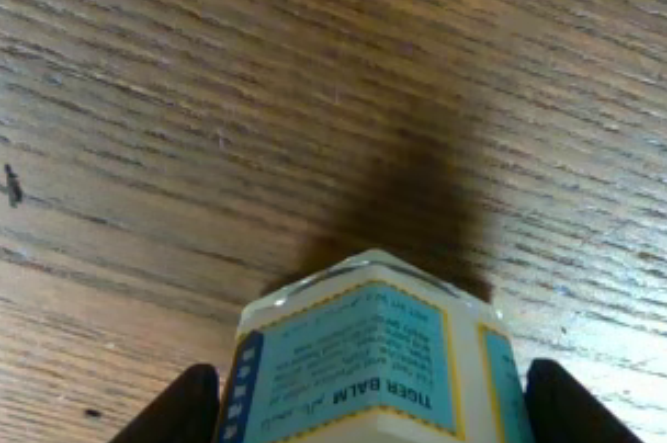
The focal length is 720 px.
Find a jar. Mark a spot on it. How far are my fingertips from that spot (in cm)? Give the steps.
Where the fingertips would meet: at (371, 400), depth ≈ 9.5 cm
Jar: at (376, 389), depth ≈ 7.8 cm
Forward = object depth - fingertip depth = 7.8 - 9.5 = -1.7 cm
Right of the fingertips ≈ 0.1 cm
Down from the fingertips ≈ -0.7 cm
Total distance = sqrt(forward^2 + right^2 + down^2) = sqrt((-1.7)^2 + 0.1^2 + (-0.7)^2) = 1.8 cm
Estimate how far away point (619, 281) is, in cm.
10.7
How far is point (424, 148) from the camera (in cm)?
9.7
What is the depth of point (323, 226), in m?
0.10
